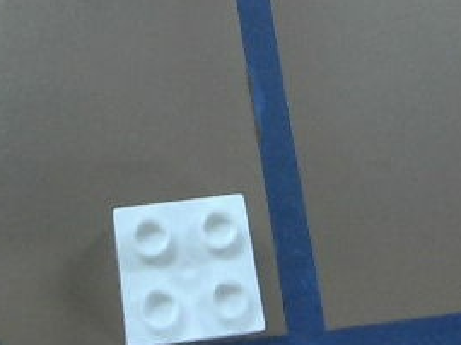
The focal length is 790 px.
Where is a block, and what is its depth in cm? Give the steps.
Location: (190, 284)
Edge pixels: (179, 201), (196, 340)
Size in pixels = sqrt((196 - 179)^2 + (340 - 201)^2) = 140 px
Actual size: about 3.1 cm
Distance from the camera = focal length * actual size / size in pixels = 790 * 3.1 / 140 = 17.5 cm
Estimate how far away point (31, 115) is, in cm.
21.4
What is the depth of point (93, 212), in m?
0.21
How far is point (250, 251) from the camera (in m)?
0.19
